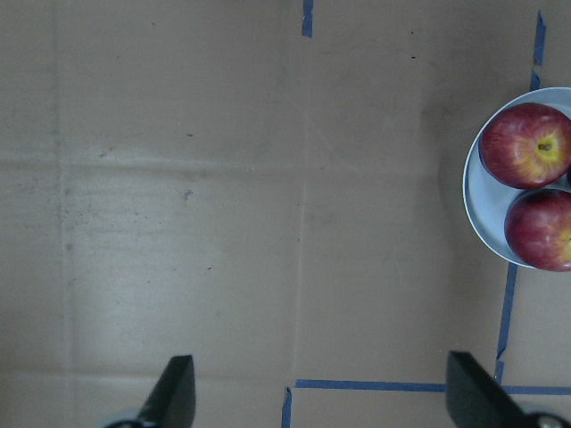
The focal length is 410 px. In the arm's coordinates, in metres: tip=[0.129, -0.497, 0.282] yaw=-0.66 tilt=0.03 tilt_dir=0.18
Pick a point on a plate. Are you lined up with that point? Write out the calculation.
Plate: pixel (488, 200)
Spot straight below the gripper: (295, 248)
Gap right in the image ≈ 0.202 m
Gap up in the image ≈ 0.048 m
Image right, in the arm's axes = (cos(yaw), sin(yaw)) = (cos(-0.66), sin(-0.66)) = (0.790, -0.613)
Image up, in the arm's axes = (-sin(yaw), cos(yaw)) = (0.613, 0.790)
Move = gap right × image right + gap up × image up = 0.202 × (0.790, -0.613) + 0.048 × (0.613, 0.790) = (0.189, -0.086) m
Goal = tip + move = (0.129, -0.497) + (0.189, -0.086) = (0.318, -0.583) m
Distance to move = √(0.189² + (-0.086)²) = 0.208 m
Lined up (within 0.02 m)? 0.208 ≥ 0.02, so no
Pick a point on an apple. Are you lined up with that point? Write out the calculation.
Apple: pixel (524, 146)
Spot straight below the gripper: (295, 248)
Gap right in the image ≈ 0.200 m
Gap up in the image ≈ 0.097 m
Image right, in the arm's axes = (cos(yaw), sin(yaw)) = (cos(-0.66), sin(-0.66)) = (0.790, -0.613)
Image up, in the arm's axes = (-sin(yaw), cos(yaw)) = (0.613, 0.790)
Move = gap right × image right + gap up × image up = 0.200 × (0.790, -0.613) + 0.097 × (0.613, 0.790) = (0.217, -0.046) m
Goal = tip + move = (0.129, -0.497) + (0.217, -0.046) = (0.346, -0.543) m
Distance to move = √(0.217² + (-0.046)²) = 0.222 m
Lined up (within 0.02 m)? 0.222 ≥ 0.02, so no
